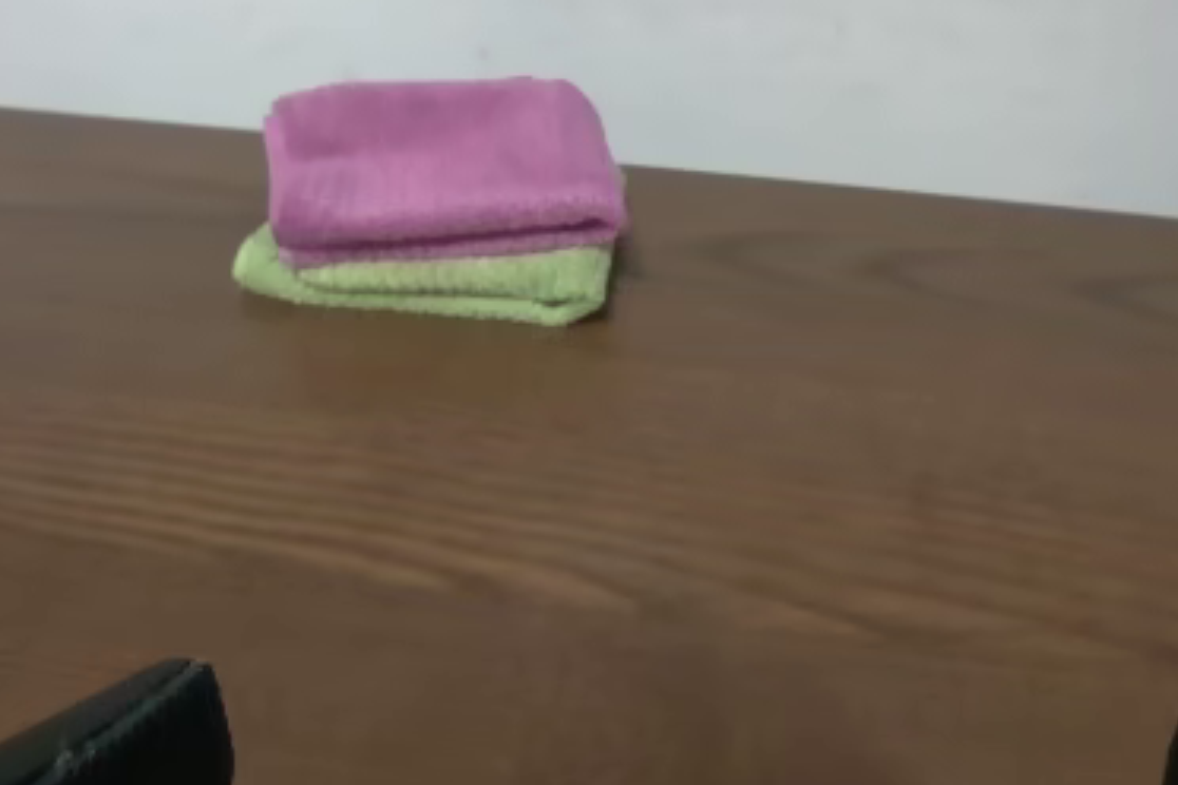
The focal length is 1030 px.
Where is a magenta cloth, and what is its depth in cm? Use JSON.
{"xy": [425, 169], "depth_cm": 46.7}
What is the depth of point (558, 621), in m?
0.32
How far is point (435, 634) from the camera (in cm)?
31.2
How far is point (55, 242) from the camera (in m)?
0.50
